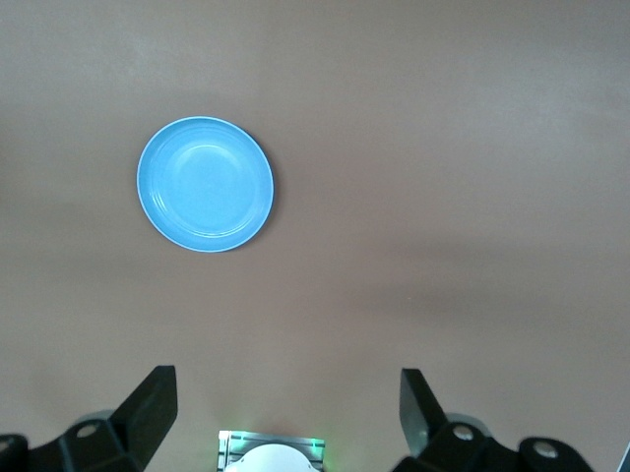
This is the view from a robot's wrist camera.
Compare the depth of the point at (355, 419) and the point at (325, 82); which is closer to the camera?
The point at (325, 82), by the look of it.
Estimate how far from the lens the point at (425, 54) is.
The depth is 20.9 inches.
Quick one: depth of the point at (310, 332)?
The camera is 25.1 inches from the point at (310, 332).
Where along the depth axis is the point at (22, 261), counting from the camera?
Approximately 23.7 inches.
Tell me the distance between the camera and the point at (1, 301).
It's 24.3 inches away.
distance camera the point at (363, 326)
The depth is 25.0 inches.
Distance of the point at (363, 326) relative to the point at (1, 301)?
About 23.5 inches, straight-line.
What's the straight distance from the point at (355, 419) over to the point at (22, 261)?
I'd say 24.4 inches.
